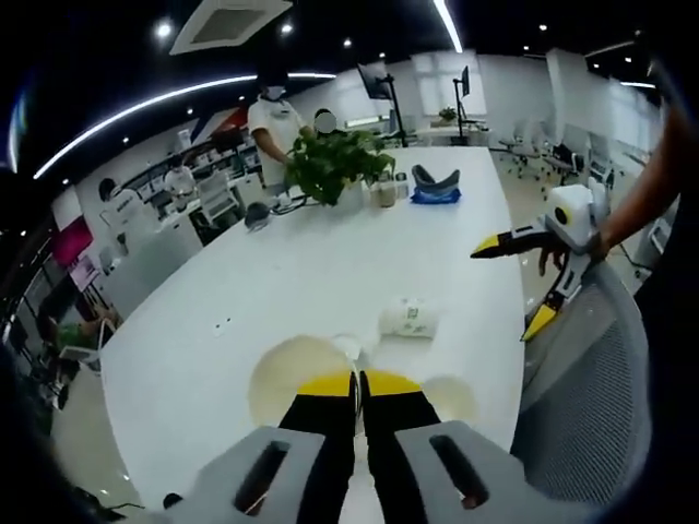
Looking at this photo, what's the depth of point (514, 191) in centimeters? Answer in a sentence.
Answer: The distance between the lens and point (514, 191) is 252 centimeters.
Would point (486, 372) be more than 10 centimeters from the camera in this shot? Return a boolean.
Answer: True
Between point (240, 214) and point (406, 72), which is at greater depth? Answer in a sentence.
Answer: Looking at point (240, 214) and point (406, 72), the one further back is point (406, 72).
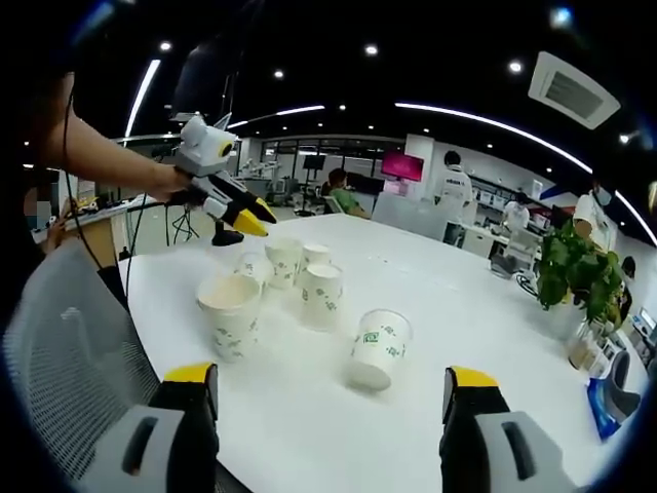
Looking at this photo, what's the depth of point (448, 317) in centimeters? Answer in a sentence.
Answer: The distance between the lens and point (448, 317) is 39 centimeters.
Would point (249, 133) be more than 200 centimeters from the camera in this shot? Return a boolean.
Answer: True
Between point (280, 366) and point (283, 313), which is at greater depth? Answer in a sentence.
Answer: Looking at point (280, 366) and point (283, 313), the one further back is point (283, 313).
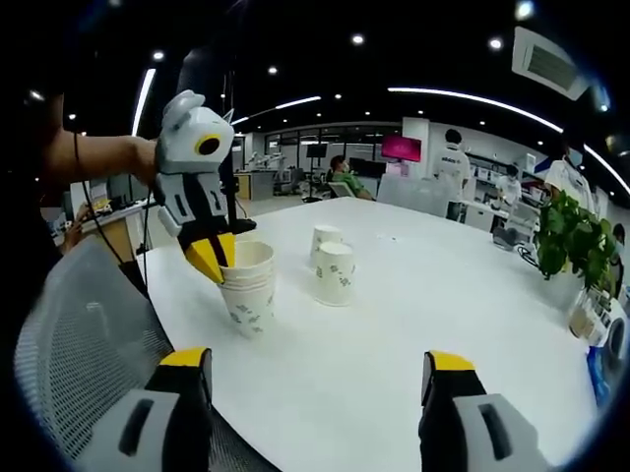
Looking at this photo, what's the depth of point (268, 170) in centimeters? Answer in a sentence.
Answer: The distance between the lens and point (268, 170) is 474 centimeters.
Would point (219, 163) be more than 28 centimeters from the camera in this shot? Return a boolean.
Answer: False
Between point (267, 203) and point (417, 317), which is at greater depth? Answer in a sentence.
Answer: Looking at point (267, 203) and point (417, 317), the one further back is point (267, 203).
